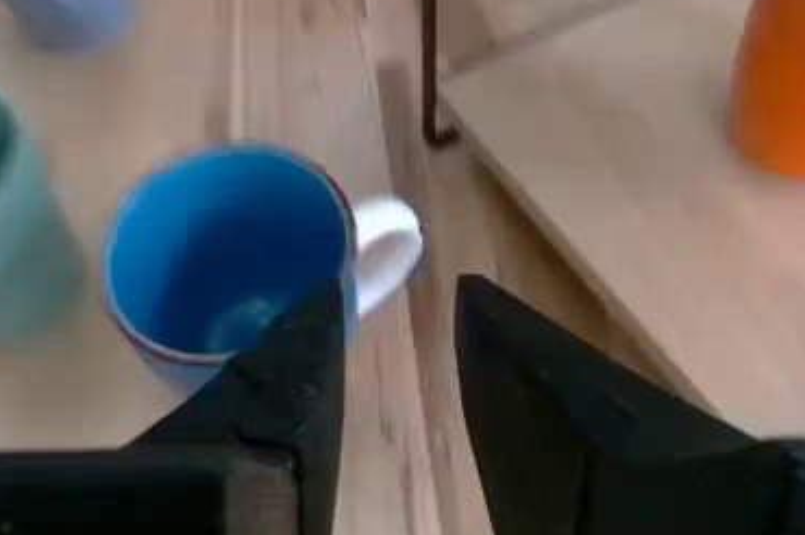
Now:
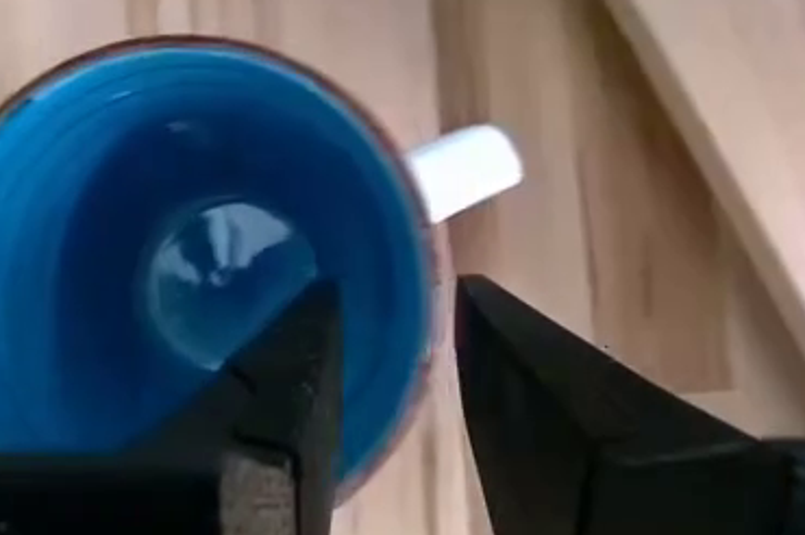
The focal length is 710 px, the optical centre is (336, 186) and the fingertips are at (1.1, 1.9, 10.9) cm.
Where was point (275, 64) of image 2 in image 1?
[296, 160]
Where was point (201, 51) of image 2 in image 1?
[252, 152]
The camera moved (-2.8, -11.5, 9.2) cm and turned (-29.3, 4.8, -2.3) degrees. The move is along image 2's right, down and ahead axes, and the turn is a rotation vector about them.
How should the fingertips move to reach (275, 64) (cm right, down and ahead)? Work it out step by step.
Match in image 1: (296, 160)
Lens distortion: small
With the camera's turn undone = (296, 160) rotated by (29.3, -4.8, 2.3) degrees = (232, -253)
Parallax in y = -253 - 64 = -317 px
Pixels from centre = -253 - 186 = -439 px
Depth = (focal length * move down - pixels from centre * move ahead) / parallax = (710 * (-11.5) - (-439) * 9.2) / (-317) = (-8165 - (-4038.8)) / (-317) = -4126.2 / (-317) = 13.0 cm
Right of the camera = (x - centre x) * depth / focal length = (275 - 336) * 13.0 / 710 = -1.1 cm
Down from the camera = (y - centre y) * depth / focal length = (64 - 186) * 13.0 / 710 = -2.2 cm
From the fingertips = (right, down, depth) - fingertips = (-1.1, -2.2, 13.0) - (1.1, 1.9, 10.9) = (-2.2, -4.1, 2.1) cm
Would the fingertips close on that exact spot? no
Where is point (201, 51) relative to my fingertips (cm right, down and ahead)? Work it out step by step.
Match in image 1: (252, 152)
Lens distortion: small
With the camera's turn undone = (252, 152) rotated by (29.3, -4.8, 2.3) degrees = (179, -268)
Parallax in y = -268 - 51 = -319 px
Pixels from centre = -268 - 186 = -454 px
Depth = (focal length * move down - pixels from centre * move ahead) / parallax = (710 * (-11.5) - (-454) * 9.2) / (-319) = (-8165 - (-4176.8)) / (-319) = -3988.2 / (-319) = 12.5 cm
Right of the camera = (x - centre x) * depth / focal length = (201 - 336) * 12.5 / 710 = -2.4 cm
Down from the camera = (y - centre y) * depth / focal length = (51 - 186) * 12.5 / 710 = -2.4 cm
From the fingertips = (right, down, depth) - fingertips = (-2.4, -2.4, 12.5) - (1.1, 1.9, 10.9) = (-3.5, -4.3, 1.6) cm
Would the fingertips close on that exact spot? no
